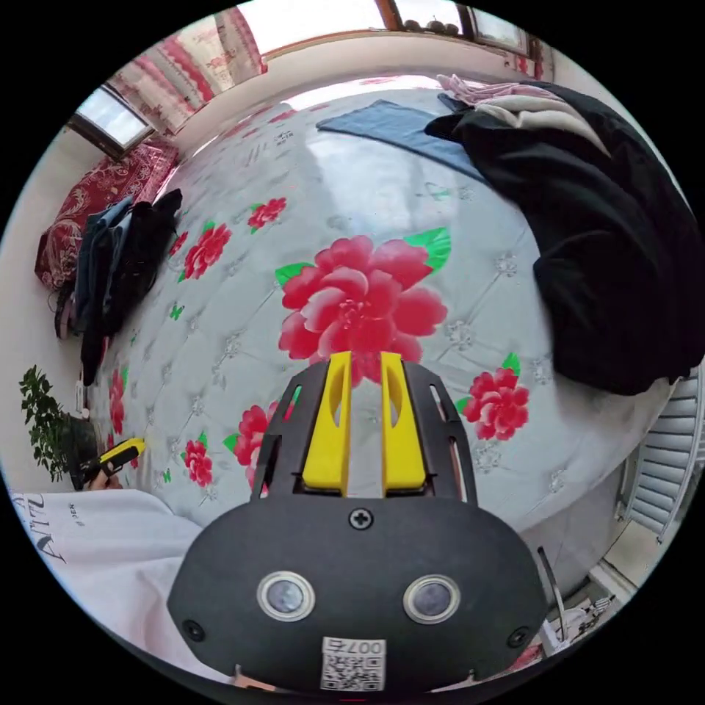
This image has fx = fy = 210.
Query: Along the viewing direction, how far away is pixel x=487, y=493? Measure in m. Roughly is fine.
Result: 0.18 metres
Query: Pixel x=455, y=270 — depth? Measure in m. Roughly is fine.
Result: 0.22 metres
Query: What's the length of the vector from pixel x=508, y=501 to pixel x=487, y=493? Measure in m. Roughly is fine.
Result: 0.04 metres
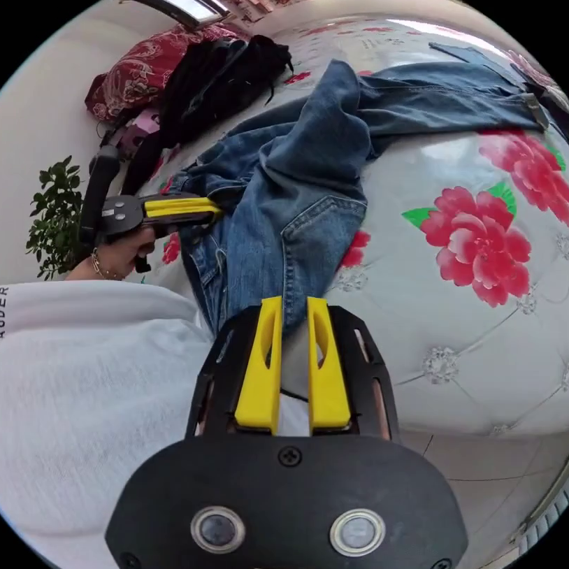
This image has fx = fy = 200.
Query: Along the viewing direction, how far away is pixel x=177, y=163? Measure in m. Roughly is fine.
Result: 0.52 metres
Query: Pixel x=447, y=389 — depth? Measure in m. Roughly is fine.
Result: 0.12 metres
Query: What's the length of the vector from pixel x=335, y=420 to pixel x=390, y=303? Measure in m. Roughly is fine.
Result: 0.14 metres
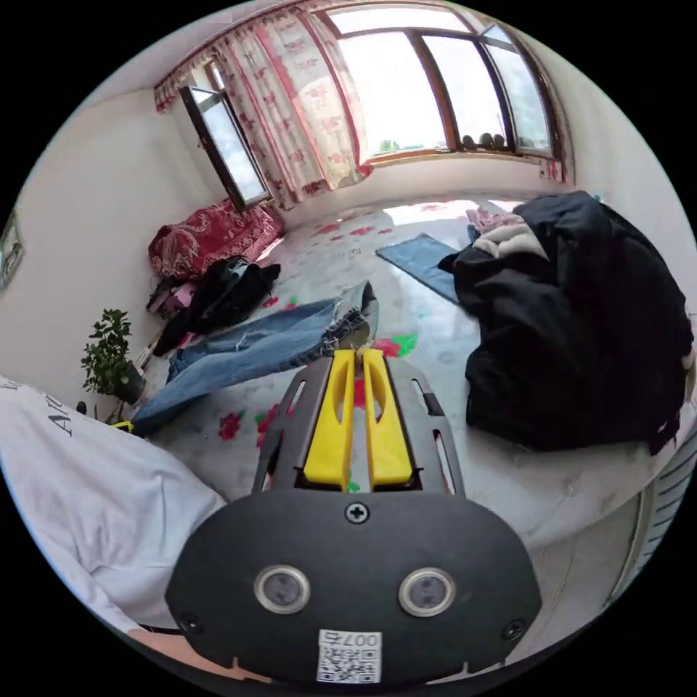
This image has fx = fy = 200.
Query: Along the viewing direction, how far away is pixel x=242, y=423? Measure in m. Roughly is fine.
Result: 0.44 metres
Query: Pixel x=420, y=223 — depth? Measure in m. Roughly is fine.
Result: 0.96 metres
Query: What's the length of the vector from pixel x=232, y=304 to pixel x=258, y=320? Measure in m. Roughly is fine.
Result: 0.15 metres
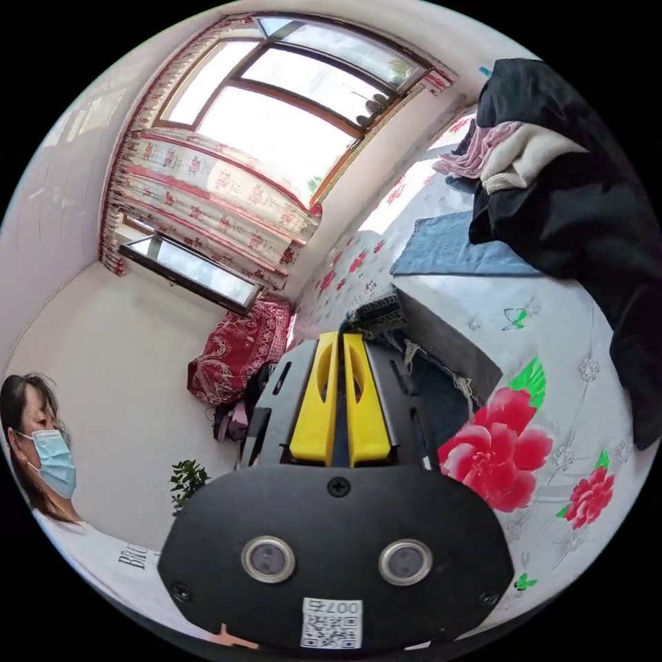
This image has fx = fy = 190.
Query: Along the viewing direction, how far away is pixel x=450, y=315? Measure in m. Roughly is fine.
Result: 0.38 metres
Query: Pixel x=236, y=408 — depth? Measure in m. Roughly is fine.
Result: 1.16 metres
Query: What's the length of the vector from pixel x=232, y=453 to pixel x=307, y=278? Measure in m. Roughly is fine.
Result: 1.64 metres
